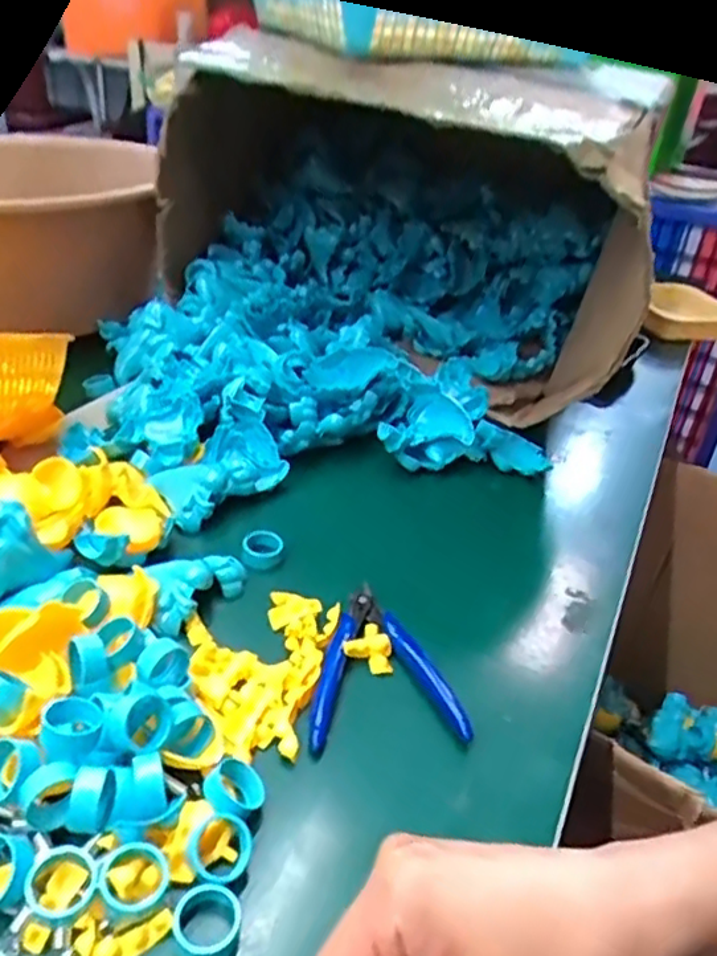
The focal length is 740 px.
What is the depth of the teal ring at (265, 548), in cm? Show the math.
Edge pixels: (241, 550), (284, 550)
Actual size ≈ 2.7 cm
Apparent size = 284 - 241 = 43 px
Depth = focal length · actual size / apparent size = 740 · 2.7 / 43 = 46.5 cm
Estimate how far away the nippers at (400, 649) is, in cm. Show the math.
Edge pixels: (360, 590), (469, 744)
Actual size ≈ 10.3 cm
Apparent size = √((469 - 360)² + (744 - 590)²) = 189 px
Depth = focal length · actual size / apparent size = 740 · 10.3 / 189 = 40.3 cm
